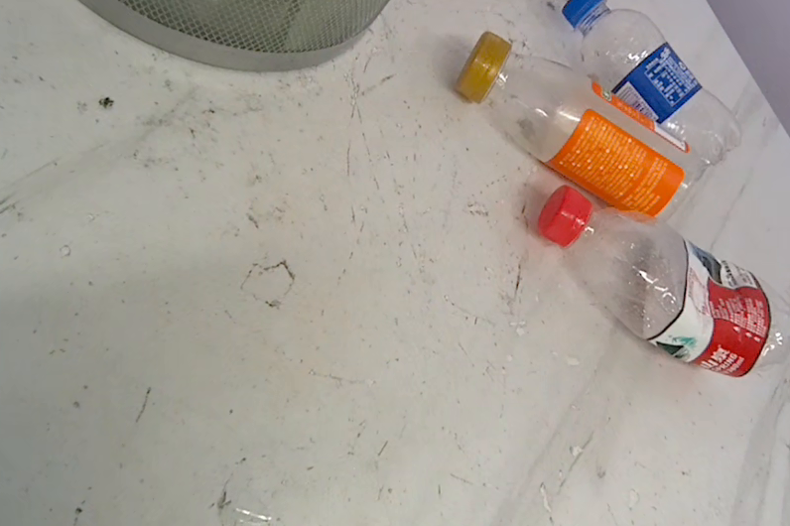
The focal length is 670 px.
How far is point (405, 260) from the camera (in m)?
0.36
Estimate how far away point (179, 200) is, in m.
0.31
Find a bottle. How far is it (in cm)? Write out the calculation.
Pixel: (677, 297)
Edges: (634, 334), (687, 242)
Size in pixels = √((687 − 634)² + (334 − 242)²) = 106 px
Physical size ≈ 6.3 cm
Depth = focal length × physical size ÷ size in pixels = 670 × 6.3 ÷ 106 = 39.8 cm
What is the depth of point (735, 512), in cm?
39.6
